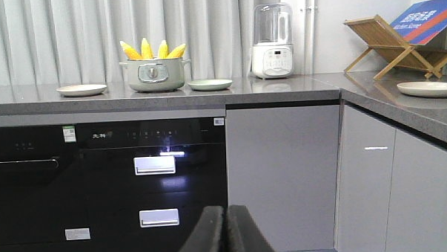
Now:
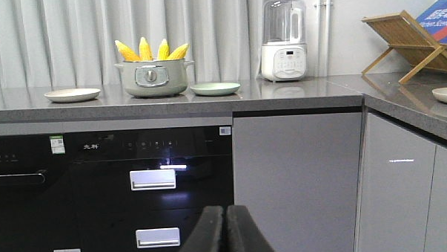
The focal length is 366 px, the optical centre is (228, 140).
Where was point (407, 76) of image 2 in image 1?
[381, 73]
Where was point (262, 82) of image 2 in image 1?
[253, 80]
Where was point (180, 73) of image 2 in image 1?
[178, 70]
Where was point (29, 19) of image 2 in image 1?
[38, 21]
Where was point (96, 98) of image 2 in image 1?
[103, 93]
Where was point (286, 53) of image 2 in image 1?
[274, 52]
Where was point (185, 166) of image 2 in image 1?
[183, 153]
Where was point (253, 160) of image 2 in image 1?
[244, 147]
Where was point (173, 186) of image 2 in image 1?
[173, 171]
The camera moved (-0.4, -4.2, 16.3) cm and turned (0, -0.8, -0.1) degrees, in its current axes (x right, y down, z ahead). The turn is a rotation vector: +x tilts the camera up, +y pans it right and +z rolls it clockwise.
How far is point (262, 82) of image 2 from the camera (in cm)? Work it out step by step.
Same point in image 1: (253, 80)
Lens distortion: small
Corrected for the turn = (253, 80) rotated by (0, 0.8, 0.1) degrees = (258, 80)
Parallax in x = 258 − 262 = -4 px, too small to triangulate
Estimated depth ≈ 172.0 cm
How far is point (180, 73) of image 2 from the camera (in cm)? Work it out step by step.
Same point in image 1: (178, 70)
Lens distortion: small
Corrected for the turn = (178, 70) rotated by (0, 0.8, 0.1) degrees = (183, 70)
Parallax in x = 183 − 180 = 3 px, too small to triangulate
Estimated depth ≈ 138.8 cm
